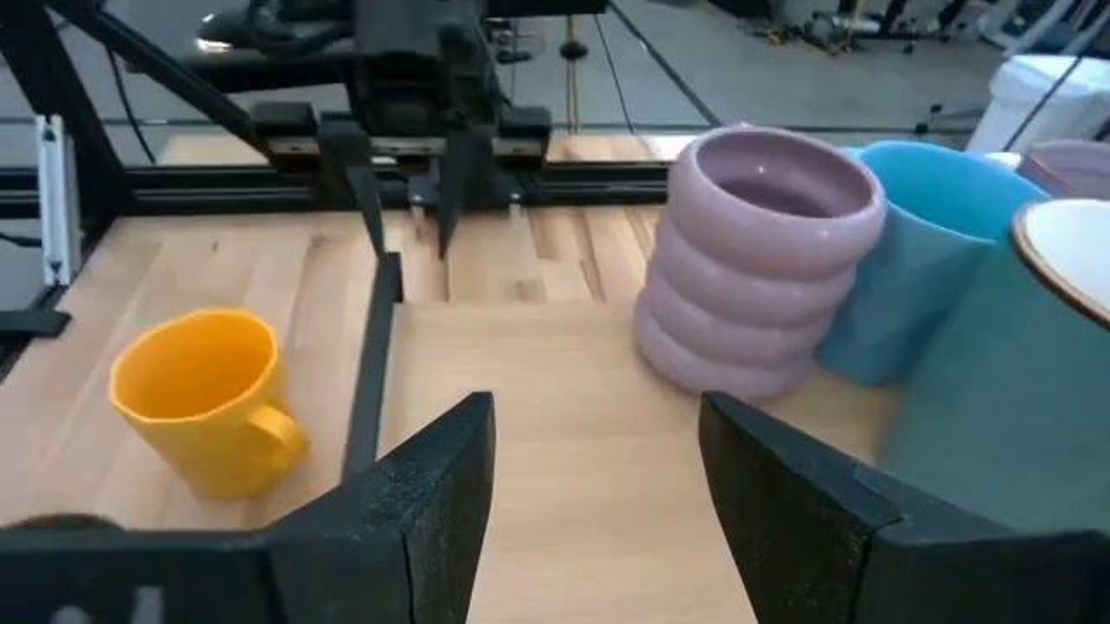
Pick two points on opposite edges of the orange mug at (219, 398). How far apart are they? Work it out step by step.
Real span: about 11.9 cm
Edges: (158, 325), (282, 475)
Span in pixels = sqrt((282 - 158)^2 + (475 - 325)^2) = 195 px
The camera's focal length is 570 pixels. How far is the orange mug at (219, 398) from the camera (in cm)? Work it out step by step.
Distance = focal length * real span / span in pixels = 570 * 11.9 / 195 = 34.8 cm
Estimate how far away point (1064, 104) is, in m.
1.970
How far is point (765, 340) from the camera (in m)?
0.236
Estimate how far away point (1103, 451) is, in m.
0.167
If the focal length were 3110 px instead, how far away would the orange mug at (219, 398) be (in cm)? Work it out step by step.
Distance = focal length * real span / span in pixels = 3110 * 11.9 / 195 = 189.8 cm
